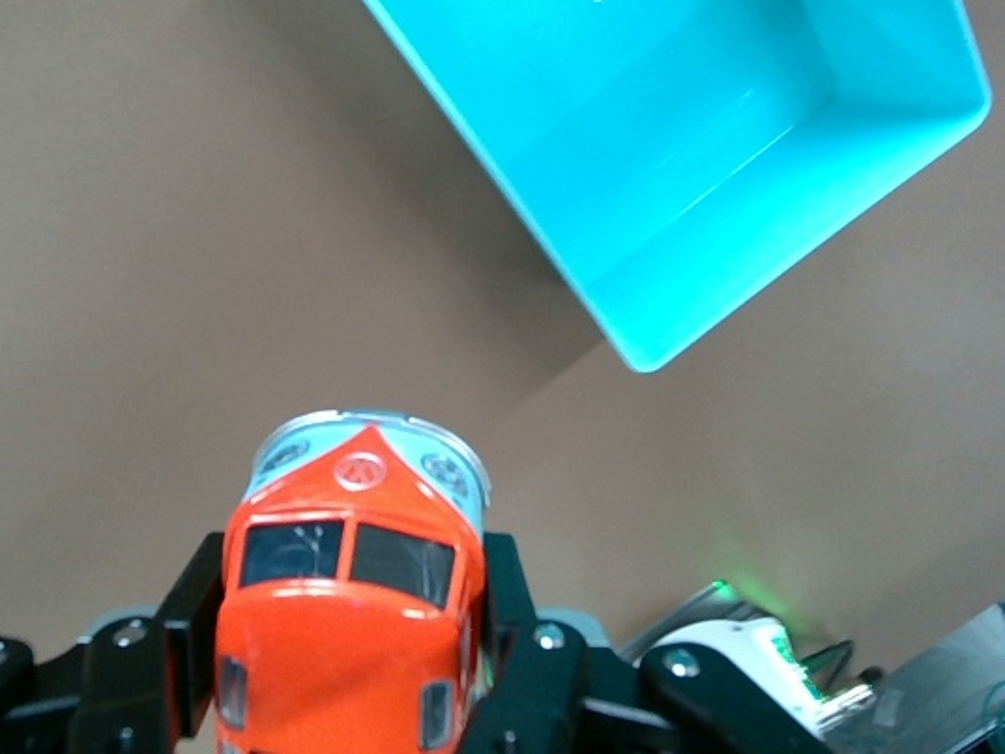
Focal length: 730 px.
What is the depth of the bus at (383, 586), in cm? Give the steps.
True size ≈ 4.4 cm
Endpoints: (224, 578), (482, 591)
Size in the image = √((482 - 224)² + (591 - 578)²) = 258 px
Depth = focal length × true size / size in the image = 730 × 4.4 / 258 = 12.4 cm
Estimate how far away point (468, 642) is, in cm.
12.1
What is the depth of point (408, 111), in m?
0.431
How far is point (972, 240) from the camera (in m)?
0.547
